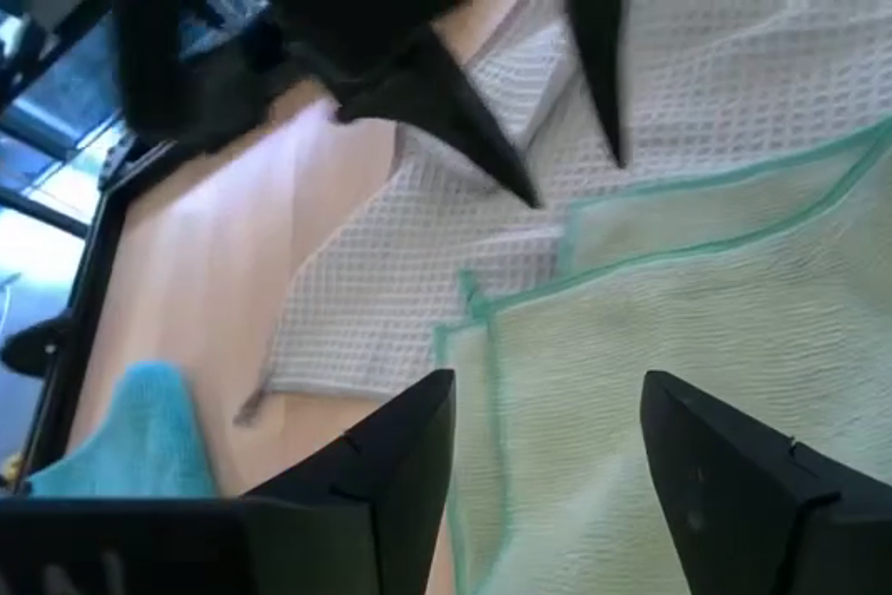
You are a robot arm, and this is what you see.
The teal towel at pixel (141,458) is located 0.340 m from the end effector's fingertips.
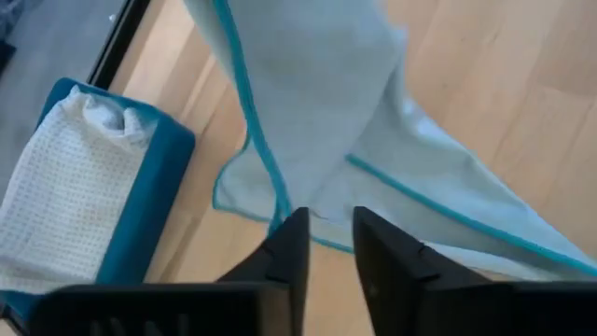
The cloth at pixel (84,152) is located 0.331 m from the end effector's fingertips.
